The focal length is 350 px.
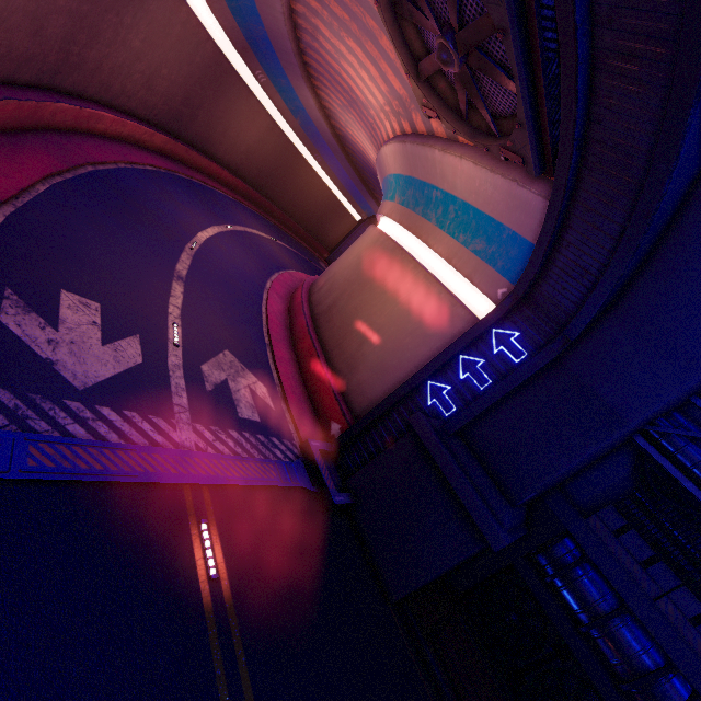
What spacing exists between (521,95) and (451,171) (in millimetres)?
6530

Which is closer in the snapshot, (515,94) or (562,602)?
(515,94)

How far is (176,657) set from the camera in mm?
5637

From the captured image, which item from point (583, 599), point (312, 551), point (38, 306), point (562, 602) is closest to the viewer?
point (38, 306)

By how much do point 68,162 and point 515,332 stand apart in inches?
703

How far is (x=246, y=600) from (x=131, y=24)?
21816 mm

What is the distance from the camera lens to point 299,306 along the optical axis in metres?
21.4

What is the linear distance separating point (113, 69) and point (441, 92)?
15.6m

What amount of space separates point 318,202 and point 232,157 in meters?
15.8

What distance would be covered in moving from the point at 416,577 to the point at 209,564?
20.9ft

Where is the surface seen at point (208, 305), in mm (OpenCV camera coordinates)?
(-6001, -1923, 14828)

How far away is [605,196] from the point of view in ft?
26.4

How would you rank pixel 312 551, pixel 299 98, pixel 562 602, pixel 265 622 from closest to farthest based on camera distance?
1. pixel 265 622
2. pixel 312 551
3. pixel 562 602
4. pixel 299 98

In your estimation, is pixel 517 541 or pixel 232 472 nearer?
pixel 232 472

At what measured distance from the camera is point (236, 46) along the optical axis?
22.4m

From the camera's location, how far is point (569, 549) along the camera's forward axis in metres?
12.3

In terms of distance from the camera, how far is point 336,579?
9.57 meters

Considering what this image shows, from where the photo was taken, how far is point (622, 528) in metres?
11.6

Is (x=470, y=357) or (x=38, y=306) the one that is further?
(x=470, y=357)

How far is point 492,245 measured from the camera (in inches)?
506

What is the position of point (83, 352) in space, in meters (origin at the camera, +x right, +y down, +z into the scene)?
(-6.32, 0.04, 8.30)

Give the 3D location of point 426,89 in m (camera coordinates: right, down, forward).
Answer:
(2.41, -8.27, 11.09)

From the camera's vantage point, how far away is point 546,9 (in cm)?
629
